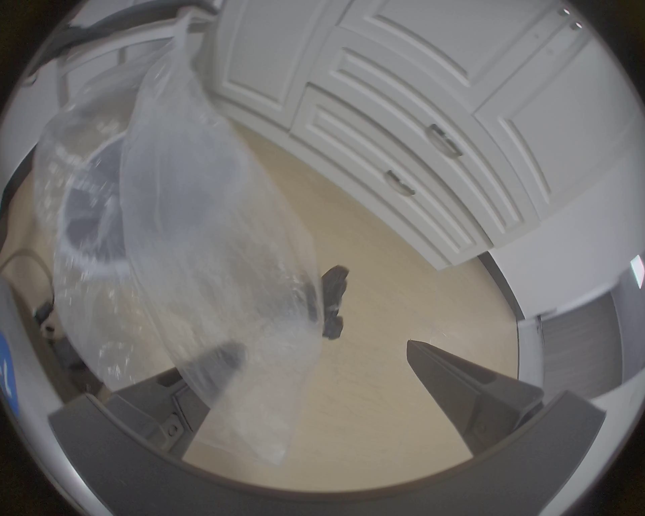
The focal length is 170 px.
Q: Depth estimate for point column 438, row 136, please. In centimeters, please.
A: 33.3 centimeters
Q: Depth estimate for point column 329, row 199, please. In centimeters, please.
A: 56.0 centimeters
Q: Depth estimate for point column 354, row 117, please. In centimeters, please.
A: 39.9 centimeters
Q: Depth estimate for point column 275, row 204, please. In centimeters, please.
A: 45.3 centimeters
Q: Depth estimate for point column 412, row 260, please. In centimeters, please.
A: 62.2 centimeters
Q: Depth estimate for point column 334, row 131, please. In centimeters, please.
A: 45.5 centimeters
